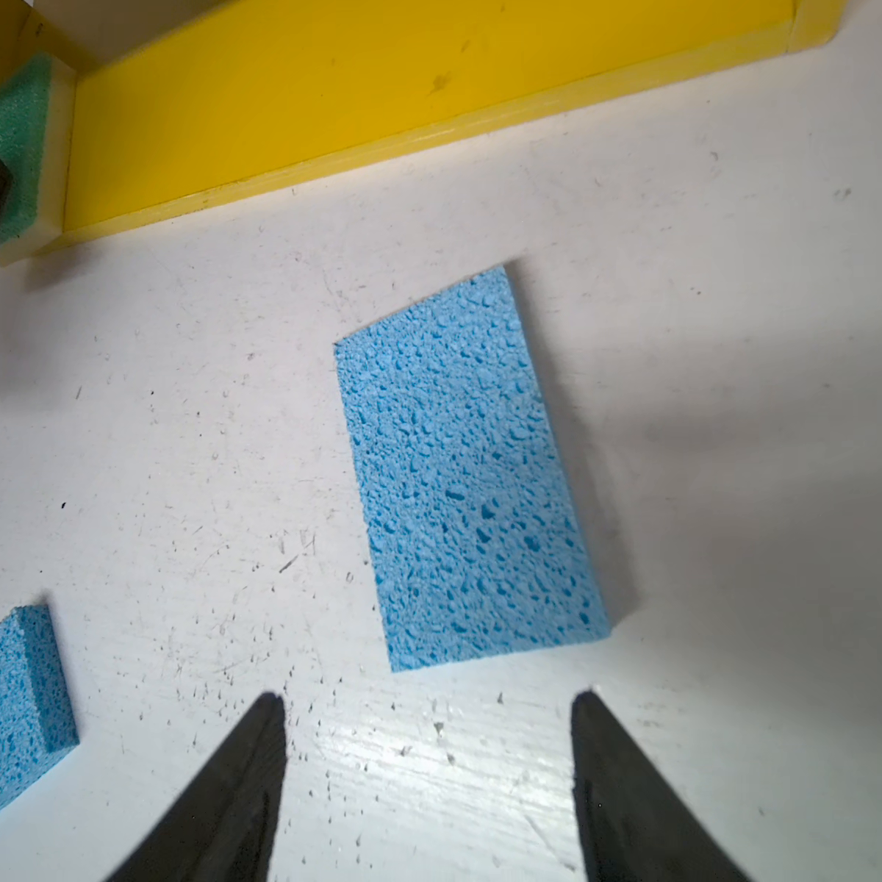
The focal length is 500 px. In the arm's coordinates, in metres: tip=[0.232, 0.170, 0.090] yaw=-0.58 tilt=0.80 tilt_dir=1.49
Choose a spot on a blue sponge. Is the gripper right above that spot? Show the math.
Blue sponge: pixel (486, 586)
Where the gripper would land: (519, 650)
Error right in the image ≈ -0.011 m
Error up in the image ≈ 0.018 m
Image right, in the arm's axes = (cos(yaw), sin(yaw)) = (cos(-0.58), sin(-0.58)) = (0.836, -0.548)
Image up, in the arm's axes = (-sin(yaw), cos(yaw)) = (0.548, 0.836)
Move = error right × image right + error up × image up = -0.011 × (0.836, -0.548) + 0.018 × (0.548, 0.836) = (0.001, 0.021) m
New position = tip + move = (0.232, 0.170) + (0.001, 0.021) = (0.233, 0.191) m
Distance to move = √(0.001² + 0.021²) = 0.021 m
Lined up (within 0.02 m)? 0.021 ≥ 0.02, so no
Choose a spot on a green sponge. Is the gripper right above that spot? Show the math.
Green sponge: pixel (26, 133)
Where the gripper would land: (519, 650)
Error right in the image ≈ -0.294 m
Error up in the image ≈ 0.266 m
Image right, in the arm's axes = (cos(yaw), sin(yaw)) = (cos(-0.58), sin(-0.58)) = (0.836, -0.548)
Image up, in the arm's axes = (-sin(yaw), cos(yaw)) = (0.548, 0.836)
Move = error right × image right + error up × image up = -0.294 × (0.836, -0.548) + 0.266 × (0.548, 0.836) = (-0.100, 0.383) m
New position = tip + move = (0.232, 0.170) + (-0.100, 0.383) = (0.132, 0.553) m
Distance to move = √((-0.100)² + 0.383²) = 0.396 m
Lined up (within 0.02 m)? 0.396 ≥ 0.02, so no
